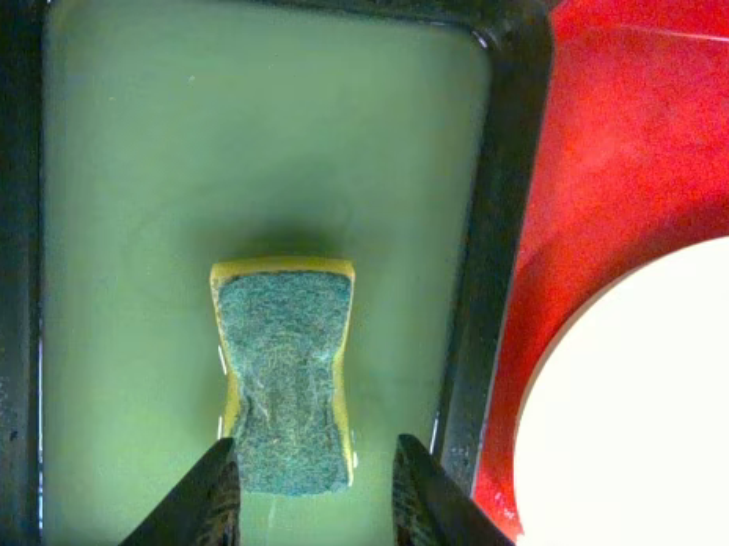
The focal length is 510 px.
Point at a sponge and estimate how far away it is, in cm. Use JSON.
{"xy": [282, 295], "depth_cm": 19.2}
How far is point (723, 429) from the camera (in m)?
0.234
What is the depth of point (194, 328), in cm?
21.6
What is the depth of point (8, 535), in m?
0.205
